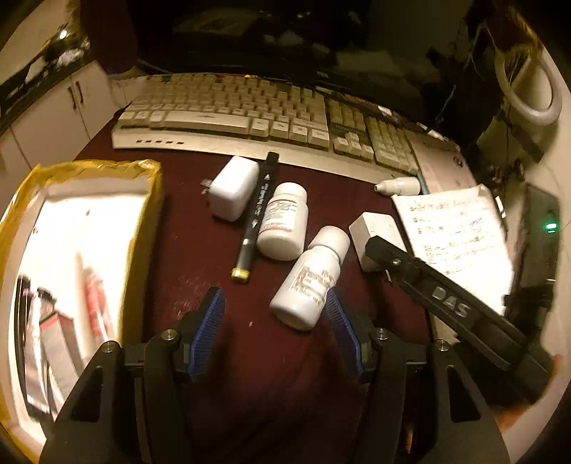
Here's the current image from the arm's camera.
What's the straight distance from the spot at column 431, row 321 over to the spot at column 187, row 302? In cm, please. 22 cm.
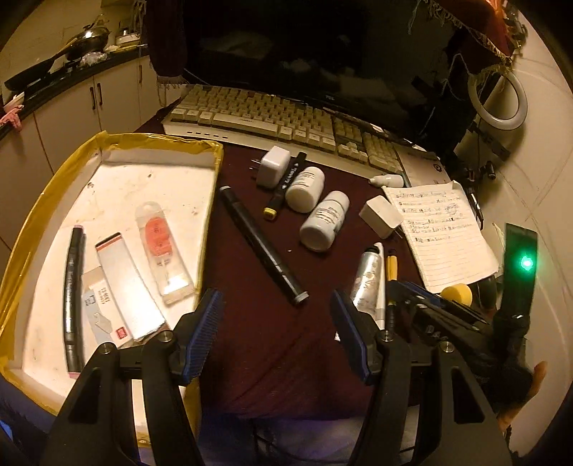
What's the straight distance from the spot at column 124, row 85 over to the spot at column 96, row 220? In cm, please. 122 cm.
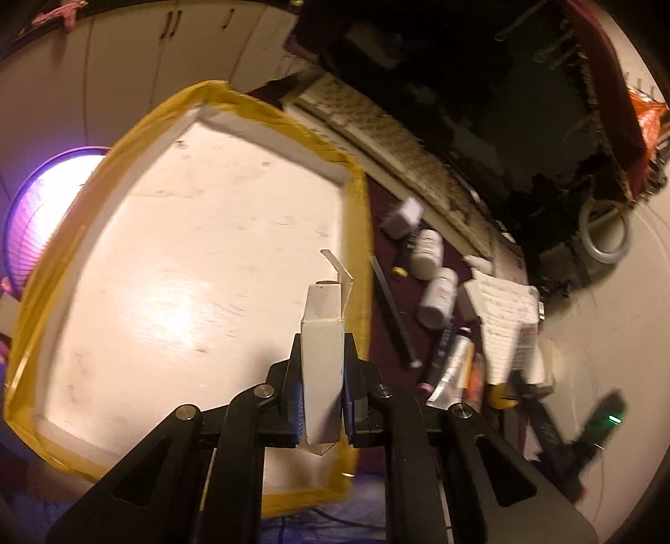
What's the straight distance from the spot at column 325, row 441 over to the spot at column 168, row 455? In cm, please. 6 cm.
